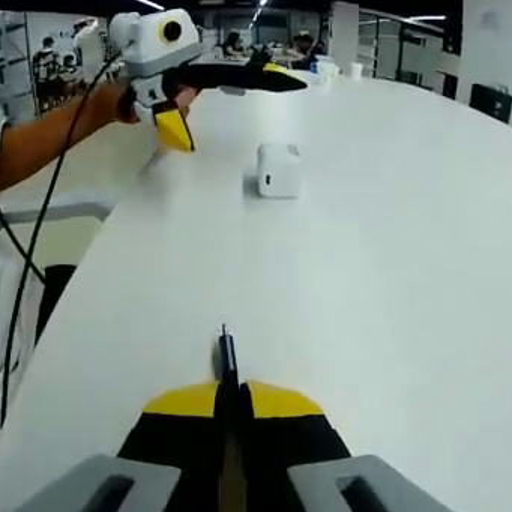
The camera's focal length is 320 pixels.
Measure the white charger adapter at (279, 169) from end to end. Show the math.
Real size ~ 4.8 cm
Opposite edges: (279, 143), (279, 197)
Size in the image = 197 - 143 = 54 px
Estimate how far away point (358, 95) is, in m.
0.85
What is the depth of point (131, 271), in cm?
19.7
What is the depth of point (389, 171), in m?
0.33
